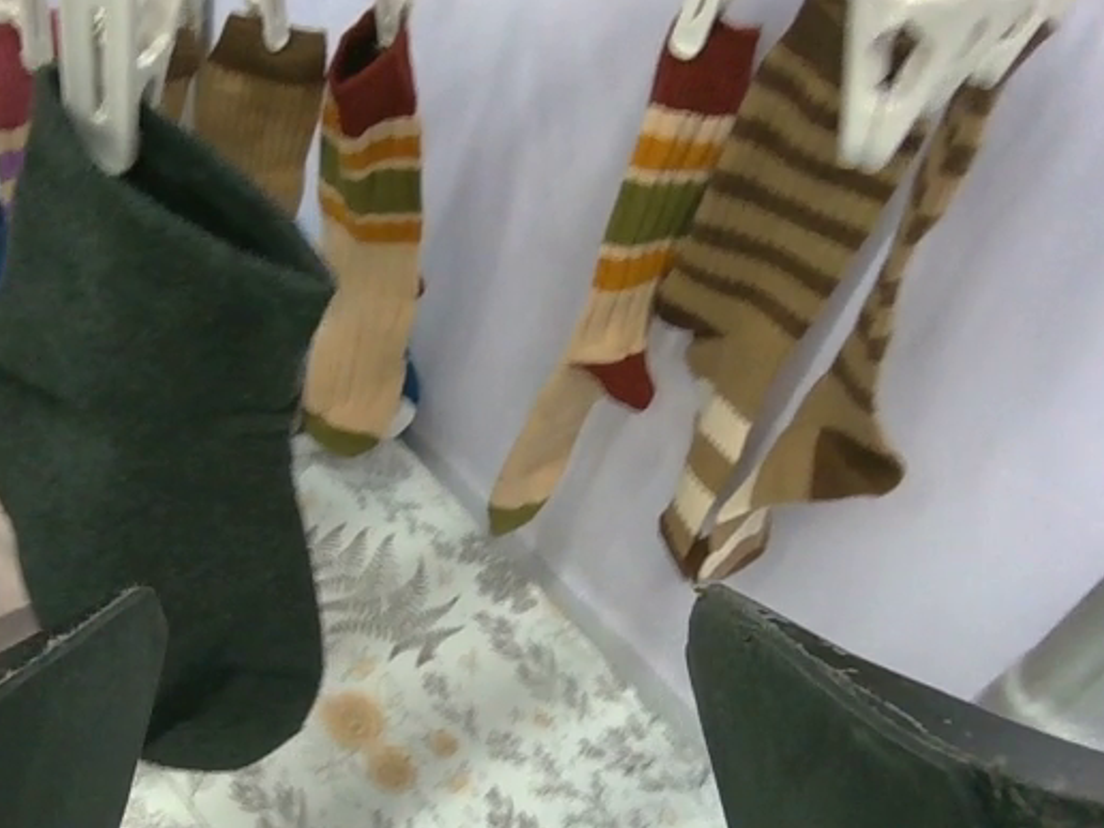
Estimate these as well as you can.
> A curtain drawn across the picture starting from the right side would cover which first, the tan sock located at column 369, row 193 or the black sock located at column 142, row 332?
the tan sock
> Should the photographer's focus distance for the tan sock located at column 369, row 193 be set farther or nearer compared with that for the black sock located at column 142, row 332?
farther
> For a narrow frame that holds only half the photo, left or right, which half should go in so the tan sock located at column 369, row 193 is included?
left
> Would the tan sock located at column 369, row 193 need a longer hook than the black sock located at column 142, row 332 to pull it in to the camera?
yes
